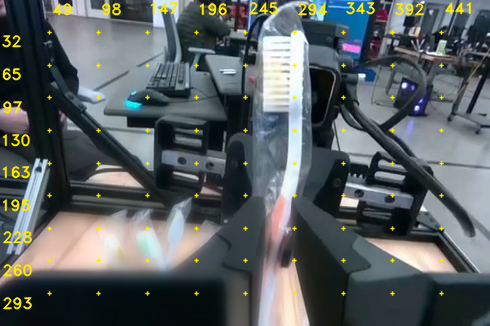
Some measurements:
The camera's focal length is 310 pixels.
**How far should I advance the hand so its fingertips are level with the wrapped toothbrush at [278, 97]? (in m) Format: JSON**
{"value_m": 0.025}

